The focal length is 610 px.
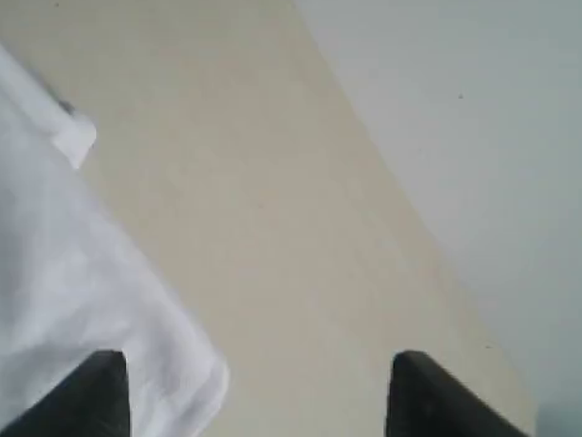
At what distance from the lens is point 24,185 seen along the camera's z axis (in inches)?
10.43

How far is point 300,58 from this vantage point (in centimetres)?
46.3

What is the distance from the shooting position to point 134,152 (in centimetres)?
31.7

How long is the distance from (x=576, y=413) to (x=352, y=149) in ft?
1.113

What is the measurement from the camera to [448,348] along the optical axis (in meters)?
0.521

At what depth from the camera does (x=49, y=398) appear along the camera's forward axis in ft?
0.304

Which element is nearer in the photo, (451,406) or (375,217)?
(451,406)

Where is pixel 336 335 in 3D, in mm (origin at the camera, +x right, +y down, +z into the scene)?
(30, 77, 409)

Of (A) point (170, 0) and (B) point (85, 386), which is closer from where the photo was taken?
(B) point (85, 386)

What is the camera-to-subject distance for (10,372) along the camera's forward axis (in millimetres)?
241

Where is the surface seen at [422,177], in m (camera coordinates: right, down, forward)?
(0.106, -0.033, 0.507)

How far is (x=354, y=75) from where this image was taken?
478 millimetres

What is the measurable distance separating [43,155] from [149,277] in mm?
78

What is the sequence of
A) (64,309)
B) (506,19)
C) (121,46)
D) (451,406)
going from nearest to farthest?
(451,406) < (64,309) < (121,46) < (506,19)

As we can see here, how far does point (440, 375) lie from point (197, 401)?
22.4 centimetres

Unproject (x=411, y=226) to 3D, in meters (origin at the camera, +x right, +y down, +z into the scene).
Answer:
(0.102, 0.007, 0.528)

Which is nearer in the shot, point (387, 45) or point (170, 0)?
point (170, 0)

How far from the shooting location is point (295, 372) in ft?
1.210

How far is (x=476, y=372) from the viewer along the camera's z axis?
0.547 m

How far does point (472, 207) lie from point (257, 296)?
22.6 centimetres

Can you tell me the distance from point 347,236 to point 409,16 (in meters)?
0.158

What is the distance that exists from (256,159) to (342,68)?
0.130m

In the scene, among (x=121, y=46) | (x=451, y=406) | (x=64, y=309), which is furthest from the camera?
(x=121, y=46)
